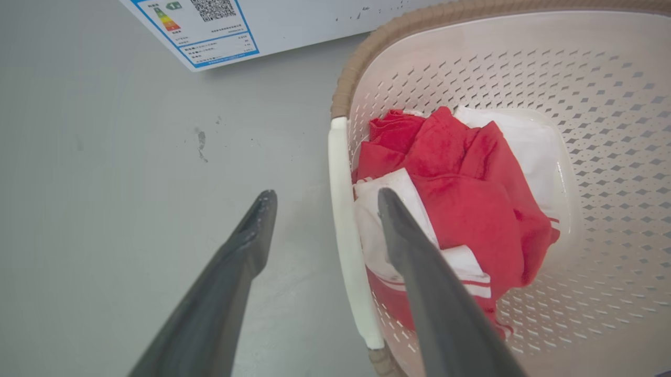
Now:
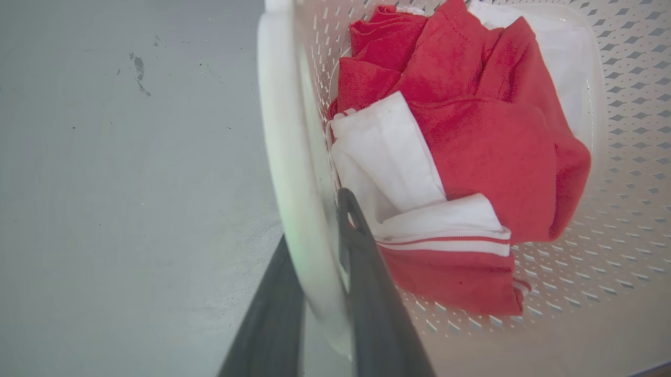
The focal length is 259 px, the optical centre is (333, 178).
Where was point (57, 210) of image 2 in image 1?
[109, 252]
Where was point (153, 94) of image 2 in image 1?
[209, 160]
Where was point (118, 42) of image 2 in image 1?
[188, 119]
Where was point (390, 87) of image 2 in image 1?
[397, 164]
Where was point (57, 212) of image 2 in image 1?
[108, 253]
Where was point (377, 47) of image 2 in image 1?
[391, 134]
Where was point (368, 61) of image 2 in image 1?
[382, 145]
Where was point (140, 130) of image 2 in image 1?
[194, 187]
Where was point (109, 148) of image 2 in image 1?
[166, 201]
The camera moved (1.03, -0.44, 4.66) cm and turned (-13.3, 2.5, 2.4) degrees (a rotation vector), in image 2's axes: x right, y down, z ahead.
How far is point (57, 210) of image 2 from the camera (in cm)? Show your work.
Same point in image 1: (109, 252)
Lens distortion: too large to triangulate
Depth ≈ 26.7 cm
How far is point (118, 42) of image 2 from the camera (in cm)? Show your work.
Same point in image 1: (188, 119)
Lens distortion: too large to triangulate
Depth ≈ 24.7 cm
